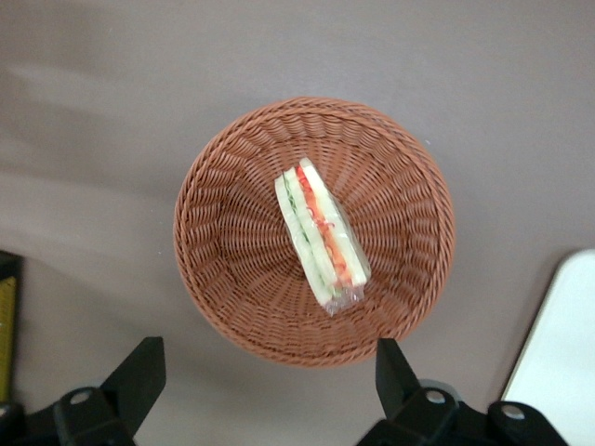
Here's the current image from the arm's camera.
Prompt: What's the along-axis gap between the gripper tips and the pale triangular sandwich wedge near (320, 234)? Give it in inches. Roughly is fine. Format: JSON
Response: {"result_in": 7}

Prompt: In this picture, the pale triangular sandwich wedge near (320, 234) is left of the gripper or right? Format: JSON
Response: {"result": "right"}

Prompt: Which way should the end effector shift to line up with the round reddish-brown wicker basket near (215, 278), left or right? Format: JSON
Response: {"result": "left"}

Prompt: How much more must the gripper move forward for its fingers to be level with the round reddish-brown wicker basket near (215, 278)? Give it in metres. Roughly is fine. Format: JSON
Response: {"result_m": 0.25}

